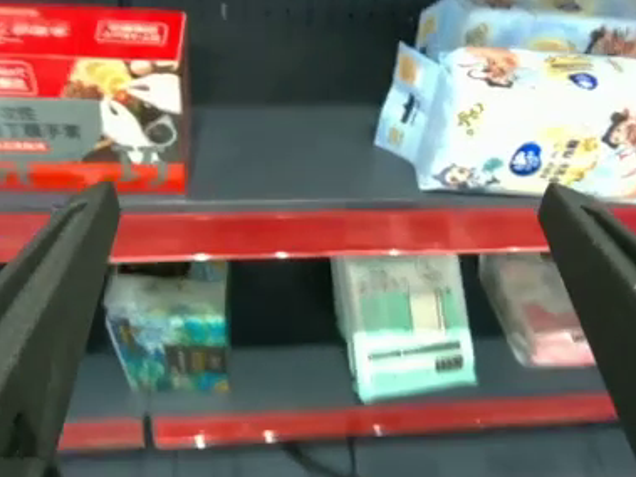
For this photo, is pixel [203, 62] or pixel [628, 136] closer to the camera?
=> pixel [628, 136]
depth of pixel [177, 450]
(Unit: inches) Leave out the unit.
=> 40.2
Out of the white packs at [544, 113] and pixel [178, 296], which is closer in?
=> white packs at [544, 113]
What is the Euclidean distance between pixel [94, 348] and the white packs at [544, 113]? (Unit: inches) Leave out the unit.
=> 25.2
distance from camera to pixel [94, 348]? (Unit: inches) Leave out the unit.
=> 30.0
How far does pixel [177, 450] sit from pixel [628, 136]? (Unit: inches) Leave out the unit.
=> 35.5
Can you estimate how far pixel [203, 62] is from pixel [487, 24]? (Unit: inches) Leave out the unit.
=> 10.8
Camera distance of pixel [578, 157]? (Unit: inches) Leave out the unit.
=> 17.4
